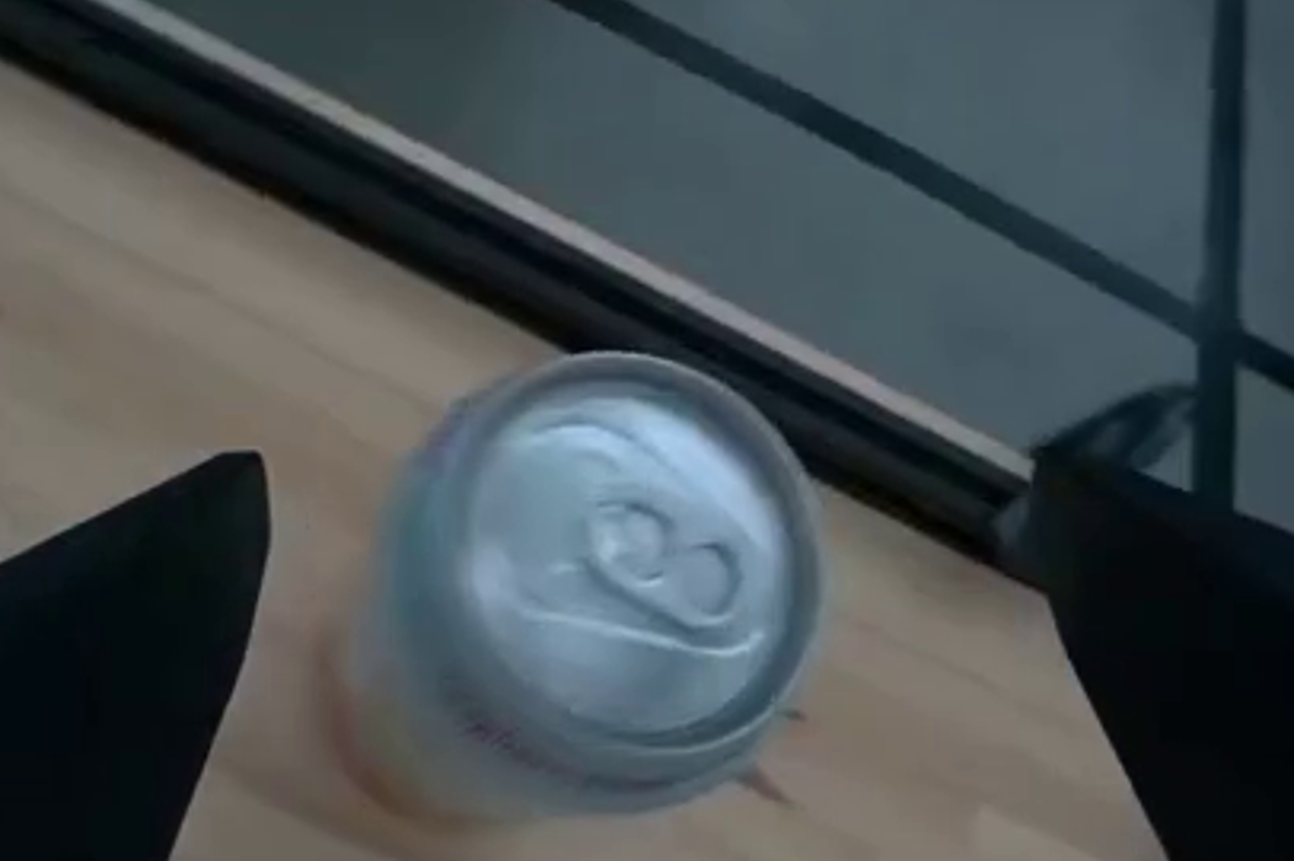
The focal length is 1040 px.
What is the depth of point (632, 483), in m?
0.142
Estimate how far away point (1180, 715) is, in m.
0.082
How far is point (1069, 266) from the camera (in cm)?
157.2
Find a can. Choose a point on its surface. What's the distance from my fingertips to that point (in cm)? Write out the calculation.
Where the fingertips would meet: at (637, 488), depth ≈ 10.9 cm
Can: at (572, 658), depth ≈ 12.8 cm
Forward = object depth - fingertip depth = 12.8 - 10.9 = 1.9 cm
Right of the fingertips ≈ -0.6 cm
Down from the fingertips ≈ 2.4 cm
Straight-line distance = sqrt(forward^2 + right^2 + down^2) = sqrt(1.9^2 + (-0.6)^2 + 2.4^2) = 3.1 cm
